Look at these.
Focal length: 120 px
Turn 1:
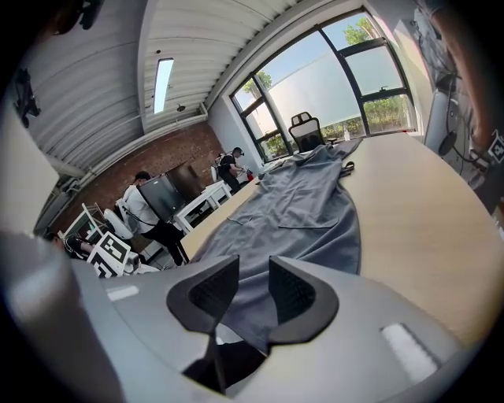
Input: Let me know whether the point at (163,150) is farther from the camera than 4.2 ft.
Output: Yes.
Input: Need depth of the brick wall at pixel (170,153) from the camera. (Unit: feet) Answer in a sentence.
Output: The estimated depth of the brick wall at pixel (170,153) from the camera is 8.3 ft.
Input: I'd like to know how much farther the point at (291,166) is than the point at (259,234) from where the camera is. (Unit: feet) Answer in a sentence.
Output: Measured from the camera, the point at (291,166) sits behind the point at (259,234) by 0.9 ft.
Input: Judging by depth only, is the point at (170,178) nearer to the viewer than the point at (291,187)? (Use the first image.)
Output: No.
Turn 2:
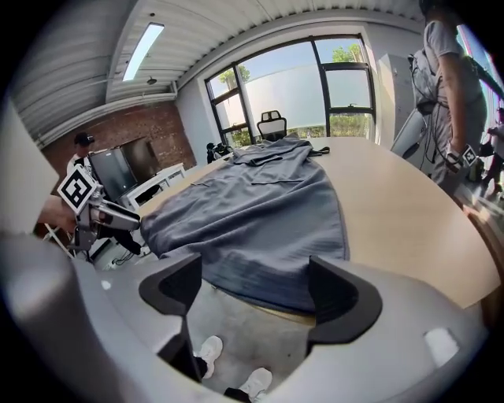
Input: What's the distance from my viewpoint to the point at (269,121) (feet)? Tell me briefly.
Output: The camera depth at the point at (269,121) is 5.7 ft.
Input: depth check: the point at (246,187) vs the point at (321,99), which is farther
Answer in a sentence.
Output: Between the point at (246,187) and the point at (321,99), the object deeper in the scene is the point at (321,99).
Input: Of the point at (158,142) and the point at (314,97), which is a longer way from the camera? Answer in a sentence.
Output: Between the point at (158,142) and the point at (314,97), the greater distance from the camera belongs to the point at (158,142).
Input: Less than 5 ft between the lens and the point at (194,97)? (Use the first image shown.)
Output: No.
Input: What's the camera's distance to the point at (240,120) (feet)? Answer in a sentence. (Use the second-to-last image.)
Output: The distance from the camera to the point at (240,120) is 8.8 ft.
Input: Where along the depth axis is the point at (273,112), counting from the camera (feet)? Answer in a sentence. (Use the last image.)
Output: From where the picture was taken, the point at (273,112) is about 5.5 ft away.
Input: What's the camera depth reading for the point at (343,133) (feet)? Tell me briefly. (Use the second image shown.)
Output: The point at (343,133) is at a depth of 5.7 ft.
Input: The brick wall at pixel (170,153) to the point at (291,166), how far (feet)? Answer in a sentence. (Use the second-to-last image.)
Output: The Euclidean distance from the brick wall at pixel (170,153) to the point at (291,166) measures 10.6 ft.
